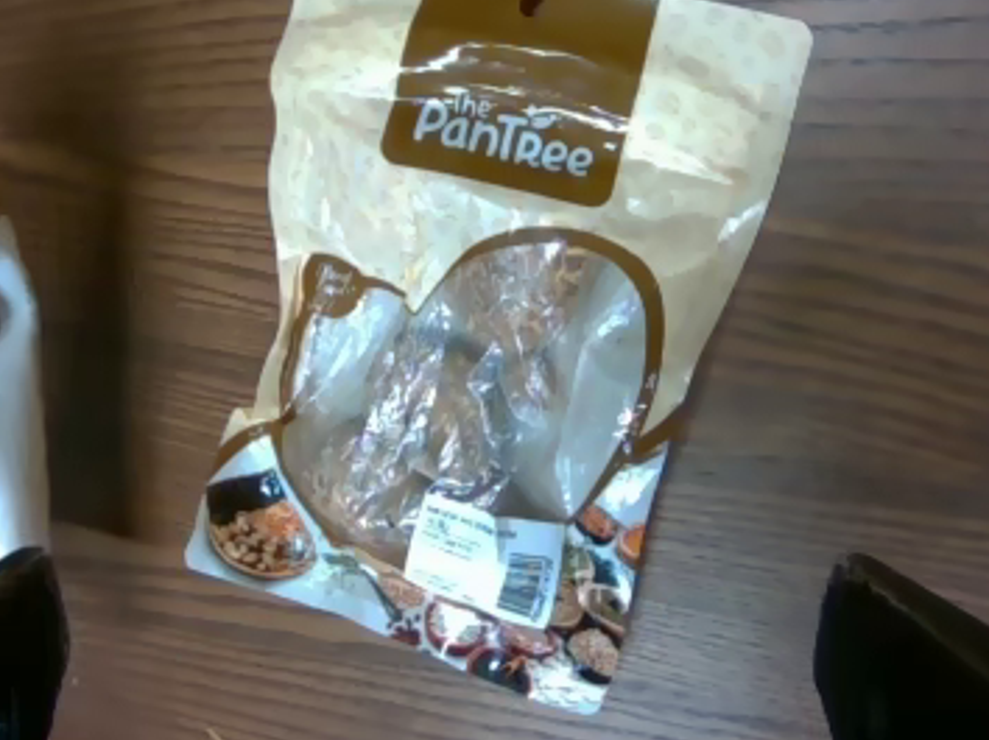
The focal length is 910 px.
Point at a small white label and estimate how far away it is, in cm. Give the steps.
Location: (484, 562)
Edge pixels: (411, 542), (557, 579)
Size in the image = √((557 − 411)² + (579 − 542)²) = 151 px
Actual size ≈ 4.9 cm
Depth = focal length × actual size ÷ size in the image = 910 × 4.9 ÷ 151 = 29.5 cm
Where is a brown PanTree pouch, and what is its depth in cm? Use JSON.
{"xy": [535, 118], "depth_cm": 26.6}
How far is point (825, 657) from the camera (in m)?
0.093
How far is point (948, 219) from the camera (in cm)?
25.0
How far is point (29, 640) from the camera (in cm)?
8.7
